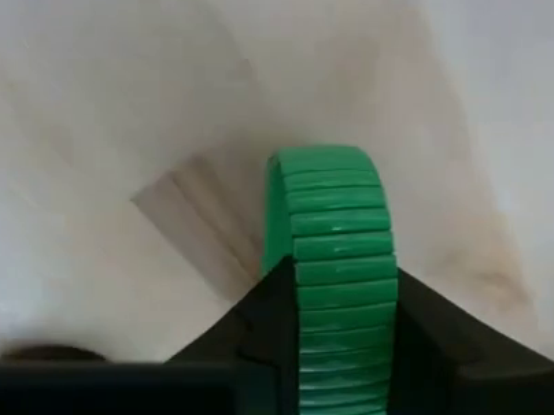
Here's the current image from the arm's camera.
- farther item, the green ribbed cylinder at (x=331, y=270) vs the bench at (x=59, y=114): The bench.
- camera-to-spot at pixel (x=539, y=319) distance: 176 millimeters.
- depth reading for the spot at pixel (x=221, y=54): 104 millimeters.
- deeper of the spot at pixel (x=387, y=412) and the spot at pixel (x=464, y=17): The spot at pixel (x=464, y=17).
